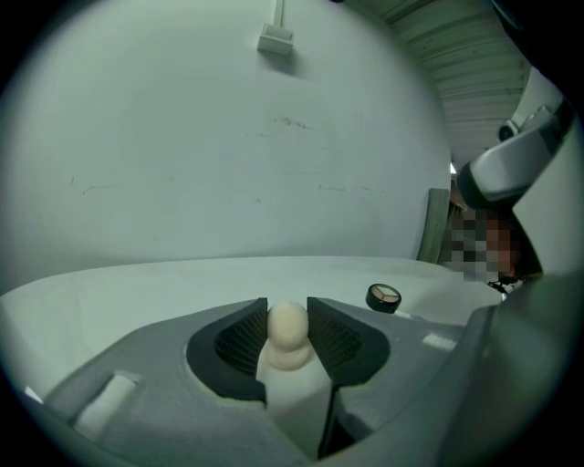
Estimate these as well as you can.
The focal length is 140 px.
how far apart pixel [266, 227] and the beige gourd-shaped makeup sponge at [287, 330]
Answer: Roughly 23.4 cm.
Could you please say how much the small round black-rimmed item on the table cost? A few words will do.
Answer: Can't tell from the photo
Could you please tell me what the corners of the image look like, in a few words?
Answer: Dark, with heavy vignetting
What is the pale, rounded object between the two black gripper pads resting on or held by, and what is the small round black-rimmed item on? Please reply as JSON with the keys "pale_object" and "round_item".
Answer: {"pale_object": "between the gripper's black pads", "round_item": "on the white table"}
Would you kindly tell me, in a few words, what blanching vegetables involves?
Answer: Brief boiling, then chilling in iced water
